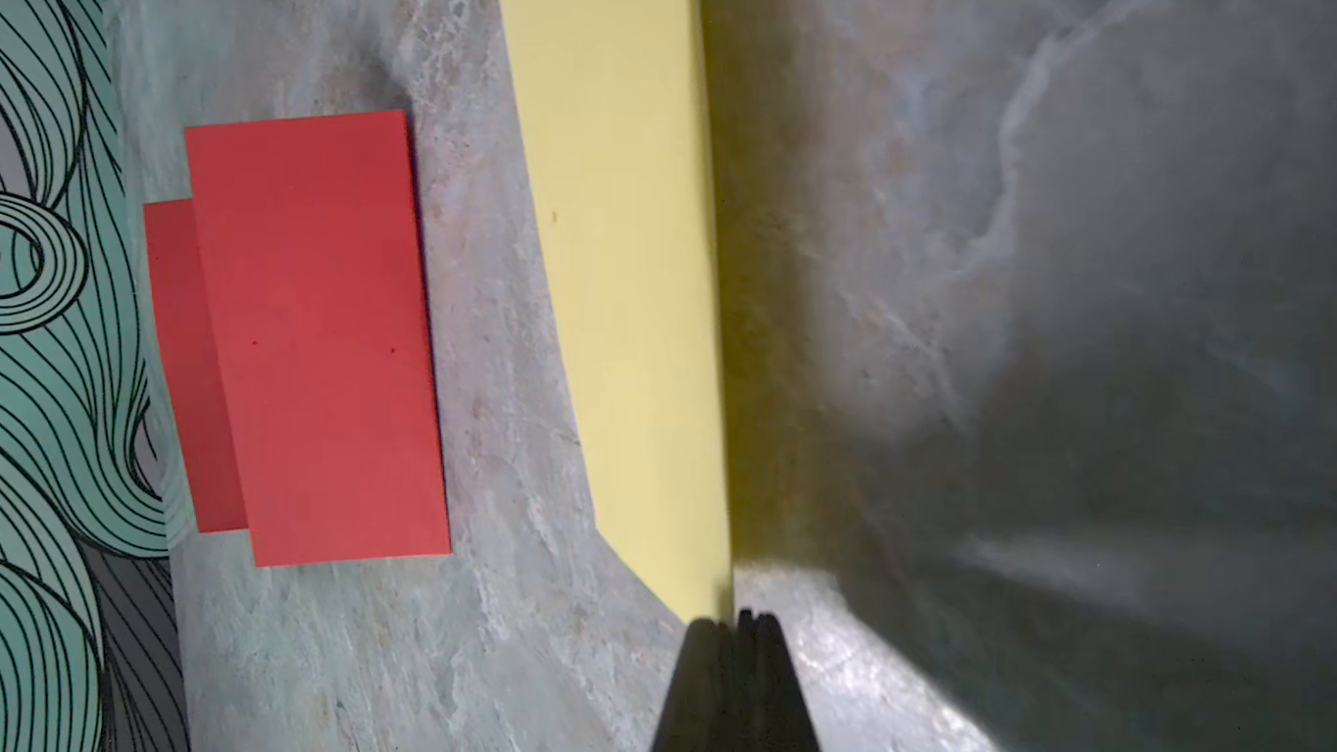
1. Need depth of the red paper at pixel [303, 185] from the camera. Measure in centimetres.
around 18.1 cm
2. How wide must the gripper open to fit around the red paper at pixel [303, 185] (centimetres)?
around 6.1 cm
